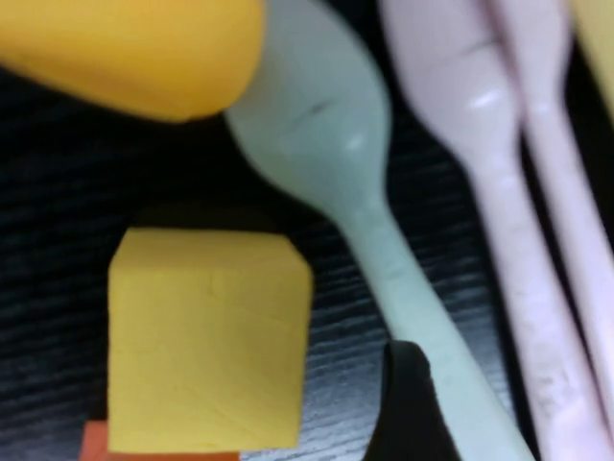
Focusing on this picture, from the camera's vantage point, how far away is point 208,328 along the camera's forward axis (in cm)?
10.8

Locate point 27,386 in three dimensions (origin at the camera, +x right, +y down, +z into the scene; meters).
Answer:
(-0.066, 0.034, 0.141)

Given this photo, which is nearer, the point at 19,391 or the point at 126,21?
the point at 126,21

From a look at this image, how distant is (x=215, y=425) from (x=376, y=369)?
2.42 inches

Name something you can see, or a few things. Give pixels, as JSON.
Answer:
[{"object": "pale green spoon", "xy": [384, 251]}]

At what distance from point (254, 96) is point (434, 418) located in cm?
7.7

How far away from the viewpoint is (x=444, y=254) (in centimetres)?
15.2

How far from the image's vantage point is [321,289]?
0.493 feet

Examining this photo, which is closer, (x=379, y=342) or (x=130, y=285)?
(x=130, y=285)

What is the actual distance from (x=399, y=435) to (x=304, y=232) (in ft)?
0.239

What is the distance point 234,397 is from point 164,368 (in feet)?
0.047

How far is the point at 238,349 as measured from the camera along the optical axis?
10.9cm

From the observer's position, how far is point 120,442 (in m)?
0.109

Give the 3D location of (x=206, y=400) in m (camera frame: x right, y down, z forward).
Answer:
(-0.018, 0.030, 0.110)

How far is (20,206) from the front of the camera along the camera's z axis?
12.9 centimetres

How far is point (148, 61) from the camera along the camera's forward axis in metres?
0.093

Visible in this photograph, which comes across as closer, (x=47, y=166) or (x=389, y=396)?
(x=389, y=396)

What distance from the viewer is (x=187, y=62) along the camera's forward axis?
95 millimetres
